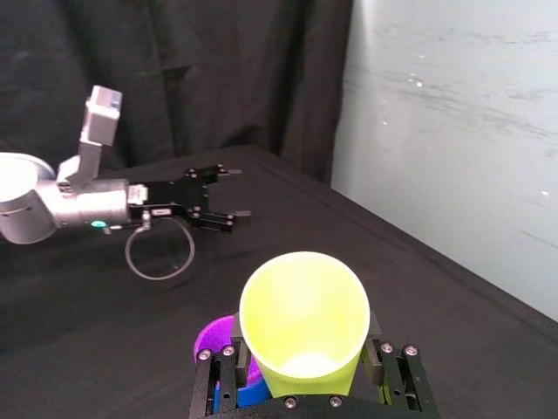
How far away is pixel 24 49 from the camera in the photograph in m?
0.65

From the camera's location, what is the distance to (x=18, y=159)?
0.40 metres

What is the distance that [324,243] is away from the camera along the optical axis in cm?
55.7

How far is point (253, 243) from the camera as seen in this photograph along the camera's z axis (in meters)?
0.55

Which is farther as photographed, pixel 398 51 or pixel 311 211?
pixel 398 51

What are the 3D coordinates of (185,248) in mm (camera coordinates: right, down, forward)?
(-153, 53, 543)

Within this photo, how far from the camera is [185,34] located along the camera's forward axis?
2.518ft

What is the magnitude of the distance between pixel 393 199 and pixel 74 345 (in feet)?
2.61

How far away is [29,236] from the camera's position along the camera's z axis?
39.6 centimetres

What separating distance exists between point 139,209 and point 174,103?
0.50 meters

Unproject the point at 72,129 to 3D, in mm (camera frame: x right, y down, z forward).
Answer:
(-463, -189, 753)

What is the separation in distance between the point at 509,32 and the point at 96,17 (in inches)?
30.86

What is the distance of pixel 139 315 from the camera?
0.42 m

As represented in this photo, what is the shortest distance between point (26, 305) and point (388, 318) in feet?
1.51

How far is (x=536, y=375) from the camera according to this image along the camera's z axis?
1.170ft

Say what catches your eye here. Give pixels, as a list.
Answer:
- lime cup [304,319]

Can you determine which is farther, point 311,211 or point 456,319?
point 311,211
